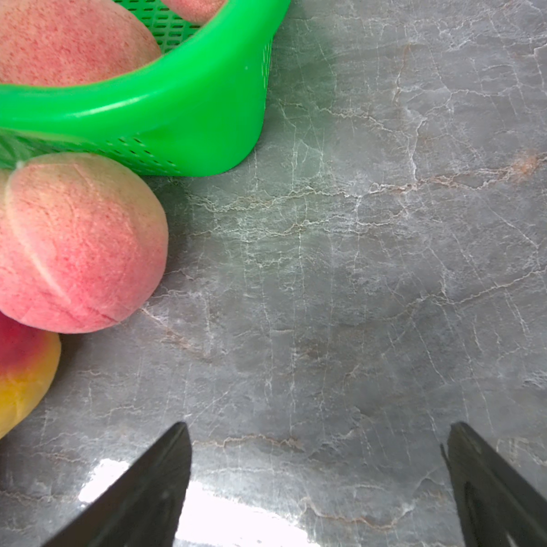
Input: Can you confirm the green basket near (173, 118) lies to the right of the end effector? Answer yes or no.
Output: No.
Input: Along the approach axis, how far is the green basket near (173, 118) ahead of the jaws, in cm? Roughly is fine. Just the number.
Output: 4
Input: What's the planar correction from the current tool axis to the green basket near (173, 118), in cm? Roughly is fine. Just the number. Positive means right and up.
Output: (-4, 8)
